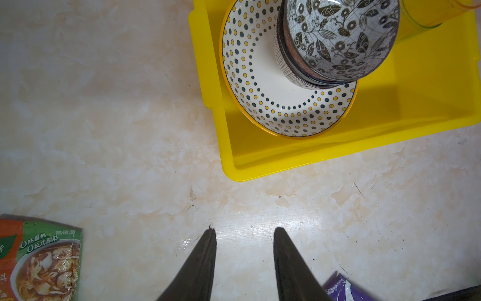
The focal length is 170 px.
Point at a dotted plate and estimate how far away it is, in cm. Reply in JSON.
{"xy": [291, 111], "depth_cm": 24.9}
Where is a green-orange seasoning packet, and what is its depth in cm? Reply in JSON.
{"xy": [52, 257], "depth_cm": 22.1}
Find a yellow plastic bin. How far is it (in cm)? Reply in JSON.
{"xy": [418, 97], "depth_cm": 29.2}
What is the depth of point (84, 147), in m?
0.236
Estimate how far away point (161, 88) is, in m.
0.252
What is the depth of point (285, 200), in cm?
28.8
